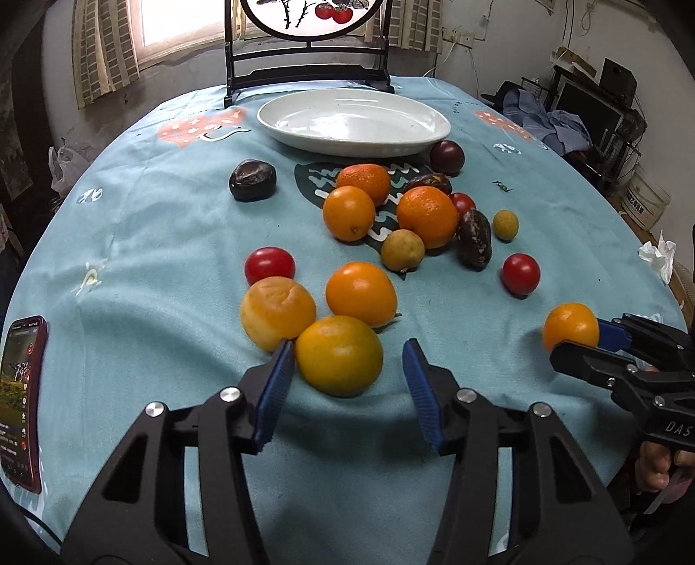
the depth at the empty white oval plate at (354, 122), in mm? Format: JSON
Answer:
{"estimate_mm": 339}
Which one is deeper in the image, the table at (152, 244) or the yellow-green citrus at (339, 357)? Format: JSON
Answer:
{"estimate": "table"}
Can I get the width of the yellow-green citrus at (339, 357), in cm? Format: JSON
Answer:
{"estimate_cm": 4}
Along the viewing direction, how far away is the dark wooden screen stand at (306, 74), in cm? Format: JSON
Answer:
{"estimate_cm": 47}
